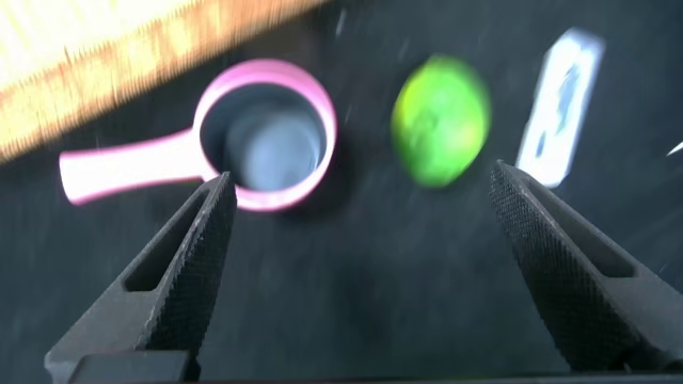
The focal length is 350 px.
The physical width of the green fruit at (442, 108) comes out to 7 cm.
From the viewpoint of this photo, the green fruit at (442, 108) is 22 cm away.
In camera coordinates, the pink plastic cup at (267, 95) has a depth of 25 cm.
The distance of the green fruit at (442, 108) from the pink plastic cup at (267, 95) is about 12 cm.
